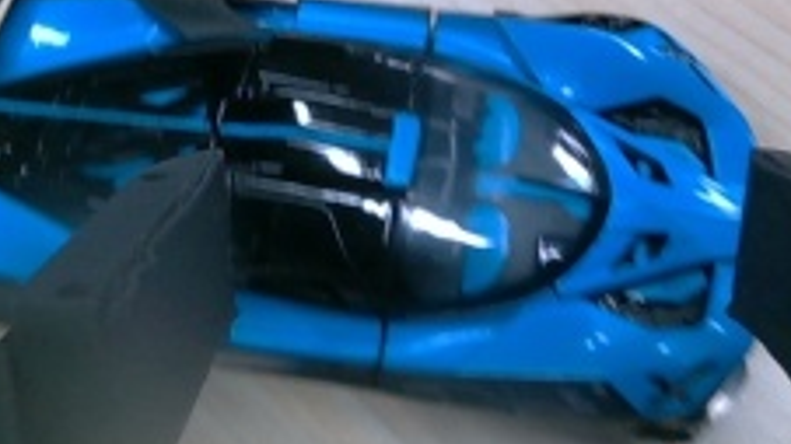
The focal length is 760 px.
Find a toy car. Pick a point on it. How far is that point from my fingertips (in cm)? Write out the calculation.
Where the fingertips would meet: at (479, 193), depth ~ 11.2 cm
Toy car: at (488, 162), depth ~ 12.1 cm
Ahead = object depth - fingertip depth = 12.1 - 11.2 = 0.9 cm
Right of the fingertips ~ 0.2 cm
Down from the fingertips ~ -0.4 cm
Straight-line distance = sqrt(ahead**2 + right**2 + down**2) = sqrt(0.9**2 + 0.2**2 + (-0.4)**2) = 1.0 cm
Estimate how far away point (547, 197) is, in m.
0.119
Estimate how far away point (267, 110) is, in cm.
11.7
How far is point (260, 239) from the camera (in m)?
0.113
